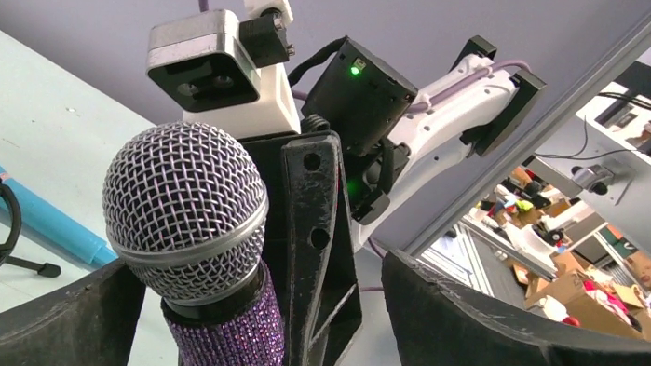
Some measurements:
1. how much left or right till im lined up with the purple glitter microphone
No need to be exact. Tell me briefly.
Around 2 centimeters left.
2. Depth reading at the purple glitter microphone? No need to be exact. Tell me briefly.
10 centimeters, roughly.
